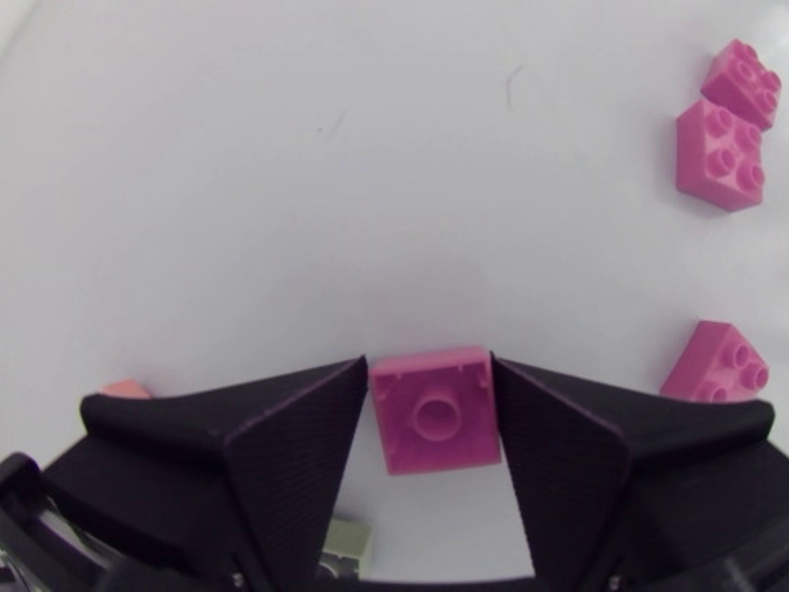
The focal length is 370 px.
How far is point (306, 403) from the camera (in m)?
0.066
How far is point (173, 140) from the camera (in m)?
0.125
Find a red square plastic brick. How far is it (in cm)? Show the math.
Position in the image: (434, 431)
Edges: (376, 419), (494, 404)
Span in pixels = sqrt((494 - 376)^2 + (419 - 404)^2) = 119 px
Real span: about 3.2 cm
Depth = focal length * real span / span in pixels = 370 * 3.2 / 119 = 9.9 cm
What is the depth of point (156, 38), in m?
0.130
